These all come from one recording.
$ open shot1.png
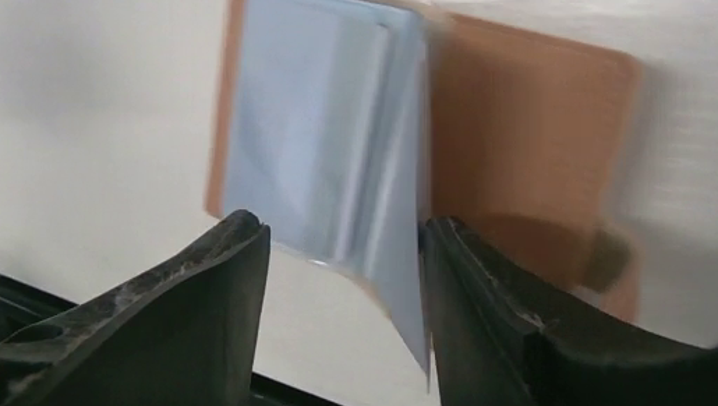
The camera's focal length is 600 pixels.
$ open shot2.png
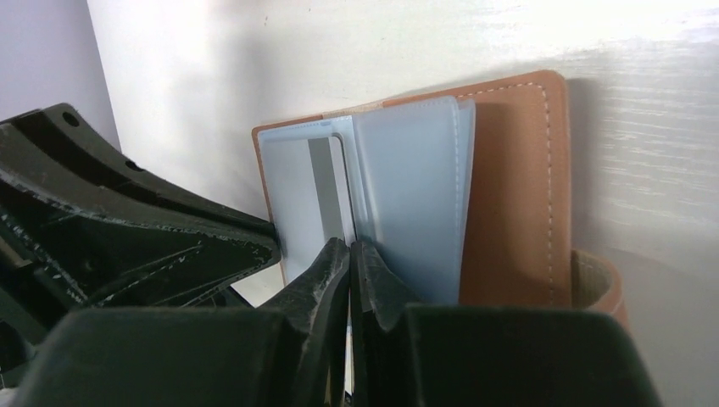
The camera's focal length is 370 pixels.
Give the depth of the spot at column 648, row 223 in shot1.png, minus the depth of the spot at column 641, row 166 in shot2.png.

88 mm

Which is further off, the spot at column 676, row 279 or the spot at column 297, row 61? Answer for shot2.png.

The spot at column 297, row 61

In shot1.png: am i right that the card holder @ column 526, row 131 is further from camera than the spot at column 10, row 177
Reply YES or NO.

NO

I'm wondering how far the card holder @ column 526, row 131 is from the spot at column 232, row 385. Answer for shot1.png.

About 115 mm

